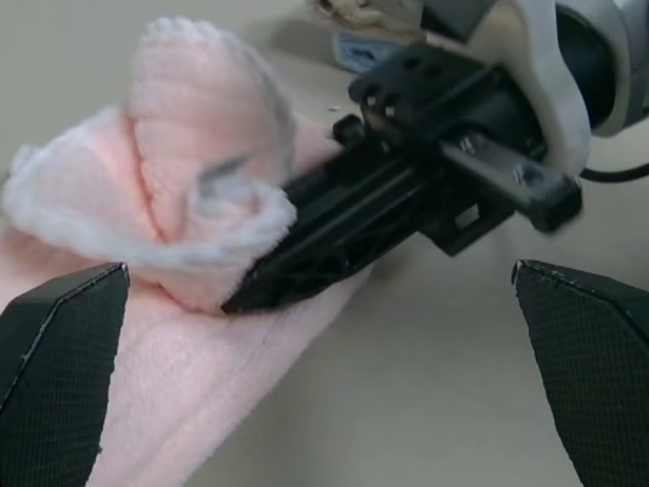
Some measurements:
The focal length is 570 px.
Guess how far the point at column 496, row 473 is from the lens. Close to 16.6 cm.
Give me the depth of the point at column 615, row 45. 18.1 cm.
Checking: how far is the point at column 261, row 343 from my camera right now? Its depth is about 17.7 cm.
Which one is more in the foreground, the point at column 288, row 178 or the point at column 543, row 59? The point at column 543, row 59, by the look of it.
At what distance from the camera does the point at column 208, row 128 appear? Roughly 18.4 cm.
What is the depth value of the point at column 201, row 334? Estimated at 17.0 cm.
